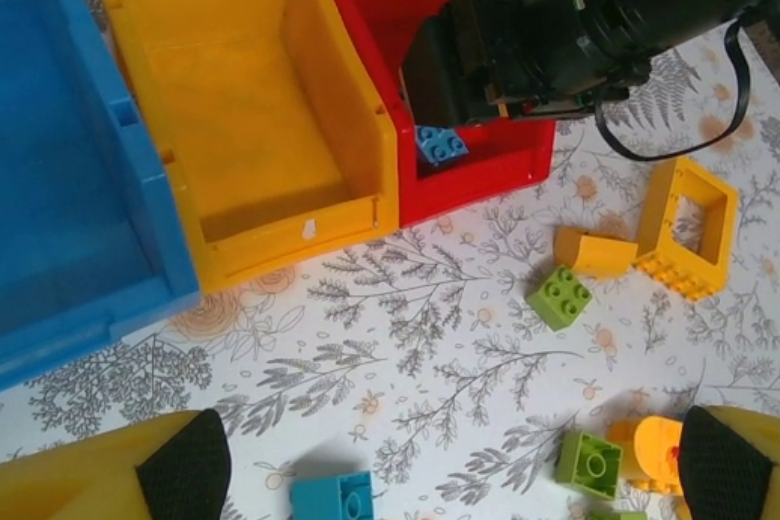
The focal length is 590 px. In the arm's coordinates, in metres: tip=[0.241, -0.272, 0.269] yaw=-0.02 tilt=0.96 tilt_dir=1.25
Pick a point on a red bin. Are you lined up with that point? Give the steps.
Red bin: at (371, 2)
Where the gripper would land if lowered straight down: (267, 482)
Gap right in the image ≈ 0.029 m
Gap up in the image ≈ 0.309 m
Image right, in the arm's axes = (cos(yaw), sin(yaw)) = (cos(-0.02), sin(-0.02)) = (1.000, -0.020)
Image up, in the arm's axes = (-sin(yaw), cos(yaw)) = (0.020, 1.000)
Move = gap right × image right + gap up × image up = 0.029 × (1.000, -0.020) + 0.309 × (0.020, 1.000) = (0.035, 0.308) m
Target = tip + move = (0.241, -0.272) + (0.035, 0.308) = (0.276, 0.036) m
Distance to move = √(0.035² + 0.308²) = 0.310 m
Lined up (within 0.02 m)? 0.310 ≥ 0.02, so no
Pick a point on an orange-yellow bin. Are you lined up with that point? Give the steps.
Orange-yellow bin: at (243, 85)
Where the gripper would land if lowered straight down: (267, 482)
Gap right in the image ≈ -0.045 m
Gap up in the image ≈ 0.238 m
Image right, in the arm's axes = (cos(yaw), sin(yaw)) = (cos(-0.02), sin(-0.02)) = (1.000, -0.020)
Image up, in the arm's axes = (-sin(yaw), cos(yaw)) = (0.020, 1.000)
Move = gap right × image right + gap up × image up = -0.045 × (1.000, -0.020) + 0.238 × (0.020, 1.000) = (-0.040, 0.239) m
Target = tip + move = (0.241, -0.272) + (-0.040, 0.239) = (0.201, -0.033) m
Distance to move = √((-0.040)² + 0.239²) = 0.242 m
Lined up (within 0.02 m)? 0.242 ≥ 0.02, so no
